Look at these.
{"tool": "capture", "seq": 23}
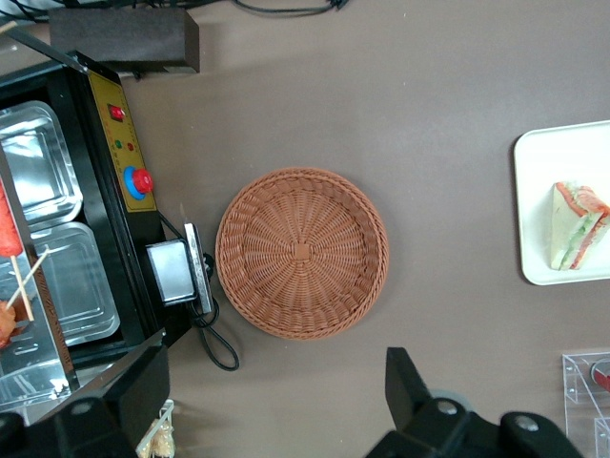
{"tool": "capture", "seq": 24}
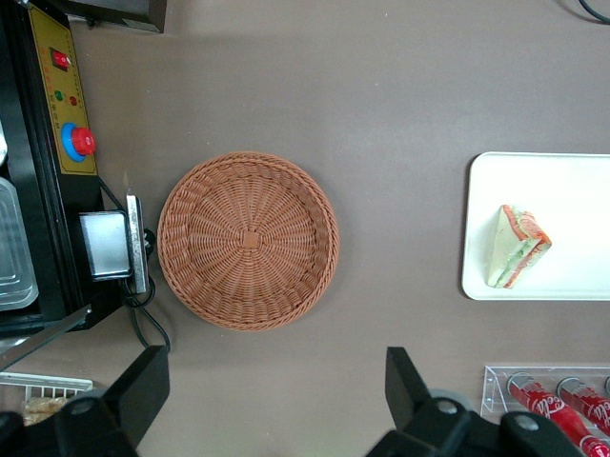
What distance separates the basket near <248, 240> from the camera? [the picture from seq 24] 63.2 cm.
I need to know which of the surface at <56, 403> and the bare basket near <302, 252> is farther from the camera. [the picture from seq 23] The bare basket near <302, 252>.
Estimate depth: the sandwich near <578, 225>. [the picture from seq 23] 54.5 cm.
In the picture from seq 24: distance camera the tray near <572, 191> 65.5 cm.
